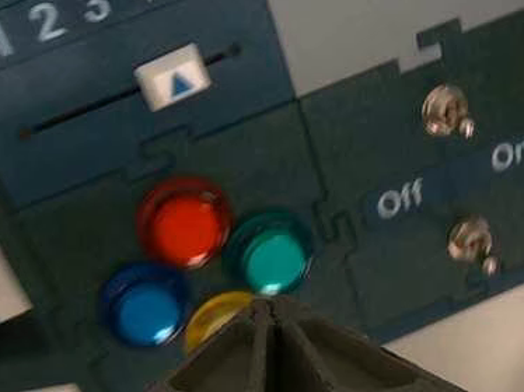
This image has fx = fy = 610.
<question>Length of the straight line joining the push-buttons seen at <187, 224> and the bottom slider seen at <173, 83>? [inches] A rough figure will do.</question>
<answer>About 2 inches, straight-line.</answer>
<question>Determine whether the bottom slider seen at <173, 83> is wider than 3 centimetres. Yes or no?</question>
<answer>no</answer>
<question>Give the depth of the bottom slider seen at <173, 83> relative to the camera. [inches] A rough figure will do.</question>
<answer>7 inches from the camera.</answer>
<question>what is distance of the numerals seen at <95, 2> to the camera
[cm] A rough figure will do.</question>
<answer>I'd estimate 18 centimetres.</answer>
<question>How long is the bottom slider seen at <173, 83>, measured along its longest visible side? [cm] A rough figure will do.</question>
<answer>Maybe 2 centimetres.</answer>
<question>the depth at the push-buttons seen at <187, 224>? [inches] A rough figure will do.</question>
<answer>8 inches, roughly.</answer>
